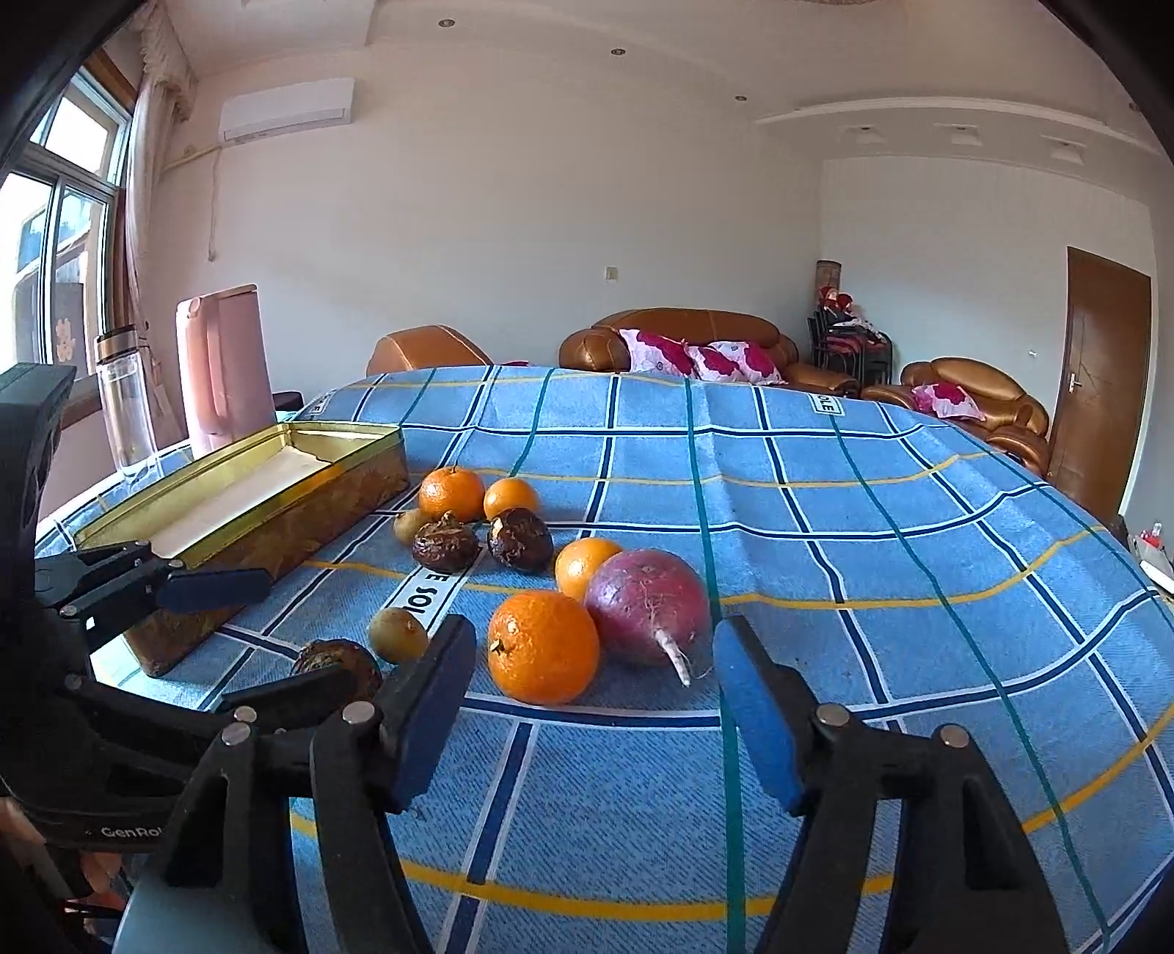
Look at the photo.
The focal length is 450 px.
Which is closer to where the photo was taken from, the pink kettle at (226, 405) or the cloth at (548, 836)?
cloth
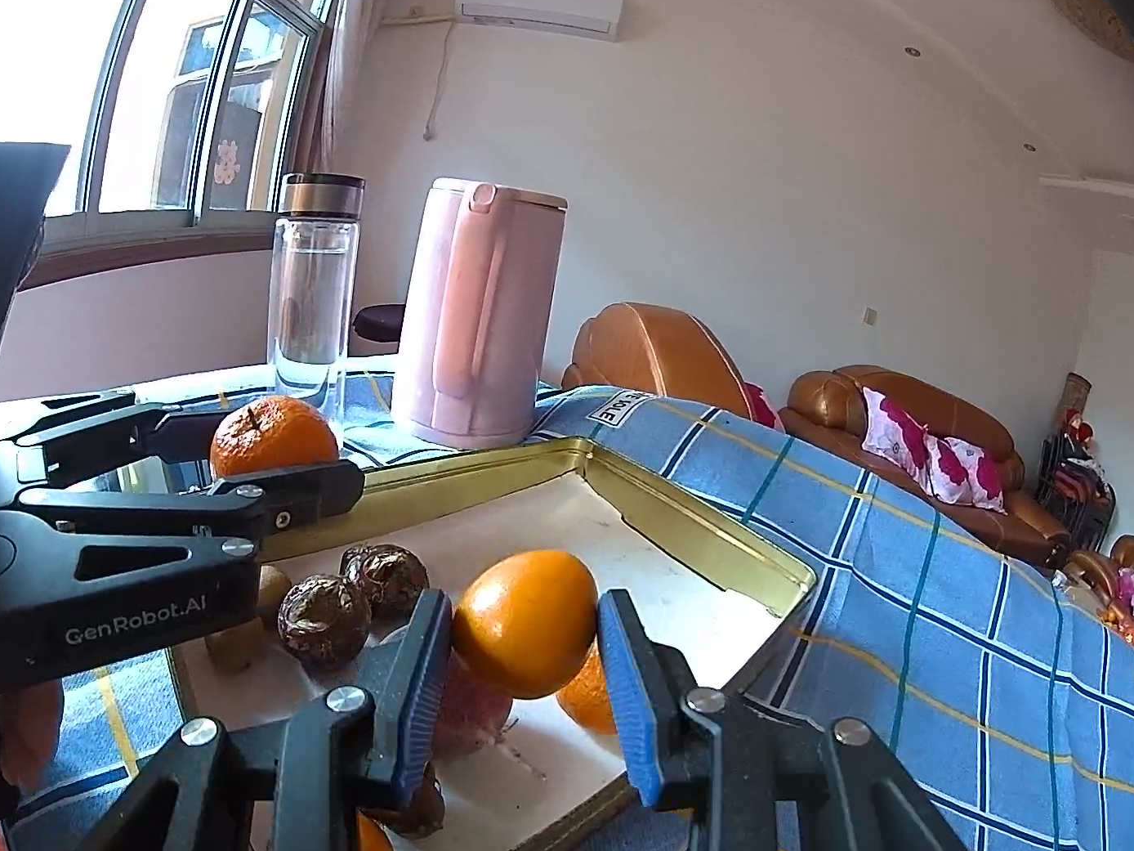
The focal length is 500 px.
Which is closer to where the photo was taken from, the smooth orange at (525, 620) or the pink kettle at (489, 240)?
smooth orange
